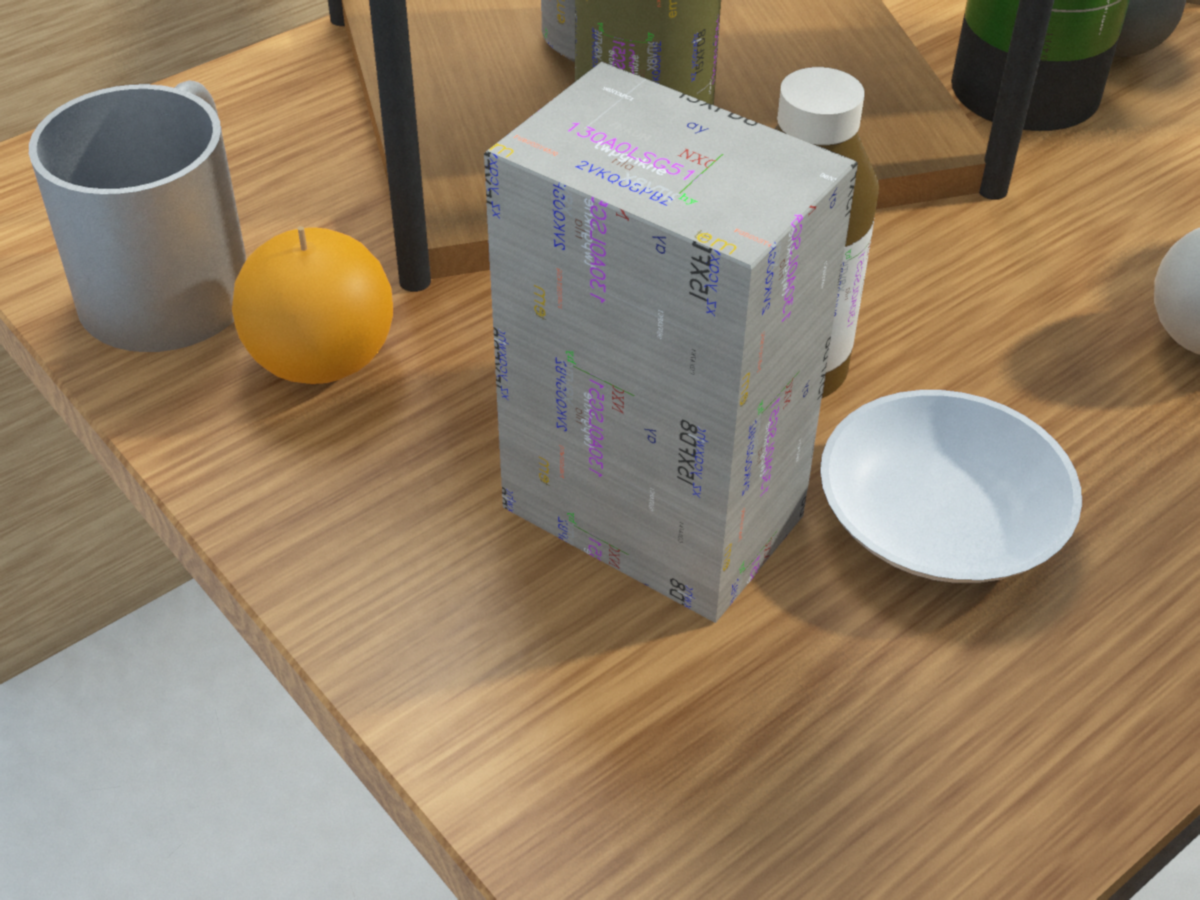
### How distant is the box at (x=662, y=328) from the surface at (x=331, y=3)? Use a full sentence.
Taking depth into account, the surface at (x=331, y=3) and the box at (x=662, y=328) are 434 mm apart.

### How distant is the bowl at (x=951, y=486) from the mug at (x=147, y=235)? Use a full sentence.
Taking depth into account, the mug at (x=147, y=235) and the bowl at (x=951, y=486) are 330 mm apart.

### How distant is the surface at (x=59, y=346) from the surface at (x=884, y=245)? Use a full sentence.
Taking depth into account, the surface at (x=884, y=245) and the surface at (x=59, y=346) are 366 mm apart.

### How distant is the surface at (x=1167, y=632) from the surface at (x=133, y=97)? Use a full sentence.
Taking depth into account, the surface at (x=133, y=97) and the surface at (x=1167, y=632) are 462 mm apart.

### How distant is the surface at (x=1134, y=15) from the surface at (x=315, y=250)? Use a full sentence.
Taking depth into account, the surface at (x=315, y=250) and the surface at (x=1134, y=15) are 441 mm apart.

